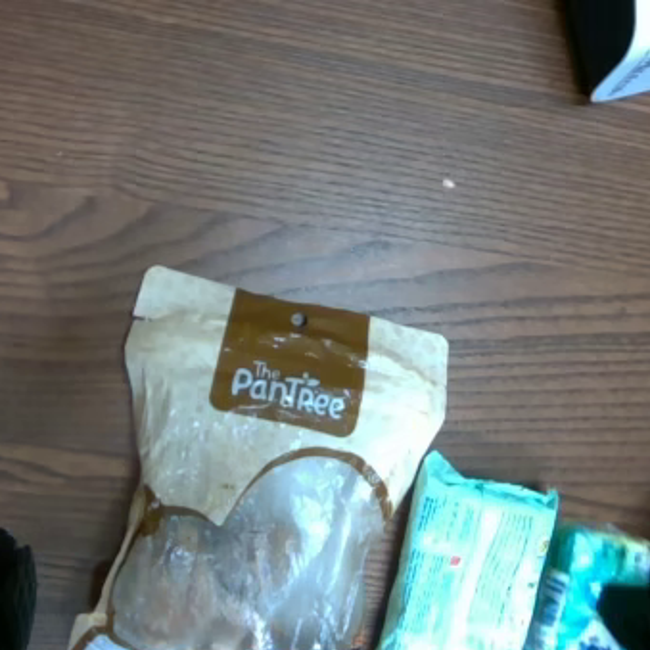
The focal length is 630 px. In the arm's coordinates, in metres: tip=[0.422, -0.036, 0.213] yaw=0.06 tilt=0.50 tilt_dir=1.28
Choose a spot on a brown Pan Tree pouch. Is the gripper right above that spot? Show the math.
Brown Pan Tree pouch: pixel (288, 392)
Going straight down, the gripper lands at: (245, 426)
Offset right in the image ≈ 0.020 m
Offset up in the image ≈ 0.015 m
Image right, in the arm's axes = (cos(yaw), sin(yaw)) = (cos(0.06), sin(0.06)) = (0.998, 0.060)
Image up, in the arm's axes = (-sin(yaw), cos(yaw)) = (-0.060, 0.998)
Move = offset right × image right + offset up × image up = 0.020 × (0.998, 0.060) + 0.015 × (-0.060, 0.998) = (0.019, 0.016) m
Goal = tip + move = (0.422, -0.036) + (0.019, 0.016) = (0.441, -0.020) m
Distance to move = √(0.019² + 0.016²) = 0.025 m
Lined up (within 0.02 m)? 0.025 ≥ 0.02, so no
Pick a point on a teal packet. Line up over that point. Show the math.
Teal packet: pixel (480, 530)
Going straight down, the gripper lands at: (245, 426)
Offset right in the image ≈ 0.114 m
Offset up in the image ≈ -0.052 m
Image right, in the arm's axes = (cos(yaw), sin(yaw)) = (cos(0.06), sin(0.06)) = (0.998, 0.060)
Image up, in the arm's axes = (-sin(yaw), cos(yaw)) = (-0.060, 0.998)
Move = offset right × image right + offset up × image up = 0.114 × (0.998, 0.060) + (-0.052) × (-0.060, 0.998) = (0.117, -0.045) m
Goal = tip + move = (0.422, -0.036) + (0.117, -0.045) = (0.539, -0.081) m
Distance to move = √(0.117² + (-0.045)²) = 0.125 m
Lined up already (within 0.02 m)? 0.125 ≥ 0.02, so no
